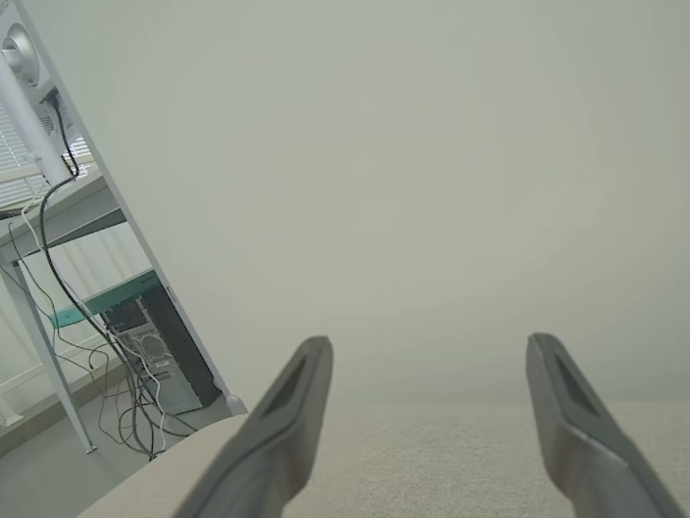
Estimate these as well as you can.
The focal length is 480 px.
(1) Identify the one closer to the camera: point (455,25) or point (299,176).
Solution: Point (455,25) is closer.
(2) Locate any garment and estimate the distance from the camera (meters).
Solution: I can't see the garment here.
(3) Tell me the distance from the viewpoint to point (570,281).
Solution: Point (570,281) sits about 0.584 m away.
